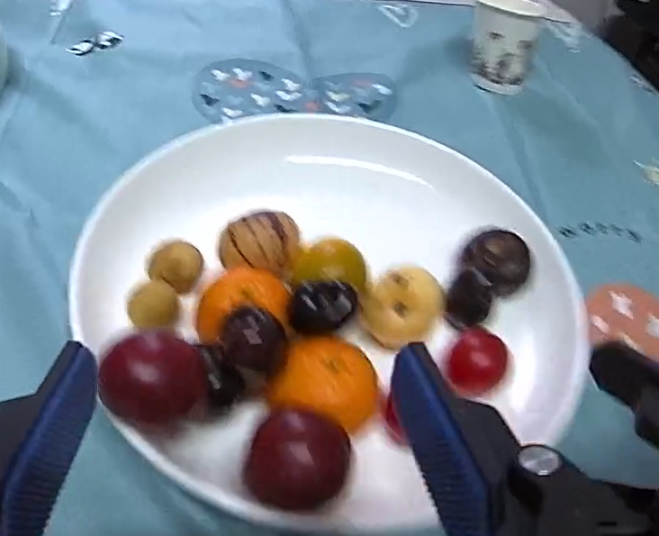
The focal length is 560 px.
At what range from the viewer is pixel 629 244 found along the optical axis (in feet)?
1.196

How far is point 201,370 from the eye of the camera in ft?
0.635

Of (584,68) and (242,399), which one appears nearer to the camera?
(242,399)

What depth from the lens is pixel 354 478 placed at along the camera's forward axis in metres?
0.224

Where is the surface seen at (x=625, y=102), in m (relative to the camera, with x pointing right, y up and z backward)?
(0.318, 0.161, -0.506)

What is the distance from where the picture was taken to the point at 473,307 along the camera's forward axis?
0.270 m

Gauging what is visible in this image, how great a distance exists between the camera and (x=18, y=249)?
263 millimetres

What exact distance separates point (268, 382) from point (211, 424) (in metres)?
0.038

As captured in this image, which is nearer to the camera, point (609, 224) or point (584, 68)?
point (609, 224)

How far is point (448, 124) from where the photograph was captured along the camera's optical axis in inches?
16.90

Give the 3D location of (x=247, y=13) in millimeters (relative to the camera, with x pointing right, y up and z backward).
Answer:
(-76, 250, -501)

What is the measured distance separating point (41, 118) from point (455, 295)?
0.301 metres

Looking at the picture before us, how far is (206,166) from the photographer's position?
31.4 cm

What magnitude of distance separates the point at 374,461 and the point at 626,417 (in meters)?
0.150

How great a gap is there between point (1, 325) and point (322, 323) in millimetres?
156

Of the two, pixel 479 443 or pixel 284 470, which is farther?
pixel 284 470

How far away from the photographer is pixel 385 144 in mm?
347

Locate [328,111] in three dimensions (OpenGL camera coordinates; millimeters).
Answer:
(0, 120, -415)

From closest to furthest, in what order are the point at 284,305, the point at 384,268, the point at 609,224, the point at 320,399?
the point at 320,399, the point at 284,305, the point at 384,268, the point at 609,224

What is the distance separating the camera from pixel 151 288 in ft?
0.809

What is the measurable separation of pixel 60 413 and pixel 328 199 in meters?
0.257

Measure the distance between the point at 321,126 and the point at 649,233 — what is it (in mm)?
264

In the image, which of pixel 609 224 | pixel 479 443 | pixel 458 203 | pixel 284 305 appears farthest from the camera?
pixel 609 224
